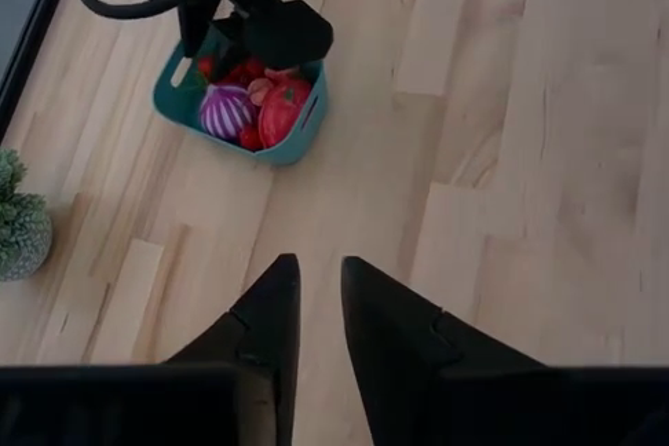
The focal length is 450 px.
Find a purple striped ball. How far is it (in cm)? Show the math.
Location: (227, 113)
Endpoints: (227, 84), (227, 139)
Span in pixels = 139 - 84 = 55 px
Actual span ~ 5.1 cm
Distance from the camera = focal length * actual span / span in pixels = 450 * 5.1 / 55 = 41.7 cm
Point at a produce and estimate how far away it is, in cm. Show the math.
Location: (285, 97)
Endpoints: (263, 144), (296, 79)
Span in pixels = sqrt((296 - 263)**2 + (144 - 79)**2) = 73 px
Actual span ~ 6.3 cm
Distance from the camera = focal length * actual span / span in pixels = 450 * 6.3 / 73 = 38.8 cm
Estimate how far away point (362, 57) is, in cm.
42.3
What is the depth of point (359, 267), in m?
0.098
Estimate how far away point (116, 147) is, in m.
0.494
